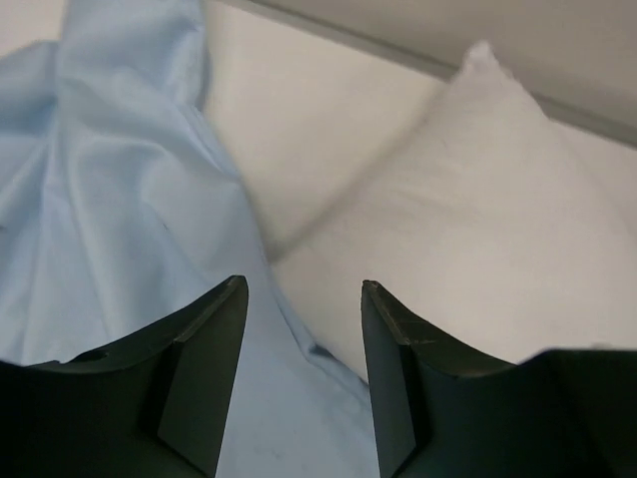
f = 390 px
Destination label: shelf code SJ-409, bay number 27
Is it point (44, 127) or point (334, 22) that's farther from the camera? Point (334, 22)
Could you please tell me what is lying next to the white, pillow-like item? A light blue cloth
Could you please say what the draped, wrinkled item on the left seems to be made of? Soft fabric
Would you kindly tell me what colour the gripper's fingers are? The gripper's fingers are black.
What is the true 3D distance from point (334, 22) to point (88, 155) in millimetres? Roughly 284 mm
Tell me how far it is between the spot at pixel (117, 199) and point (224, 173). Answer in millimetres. Roughly 99 mm
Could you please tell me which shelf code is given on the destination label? The shelf code on the label is SJ-409.
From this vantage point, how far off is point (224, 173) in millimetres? Roughly 376 mm
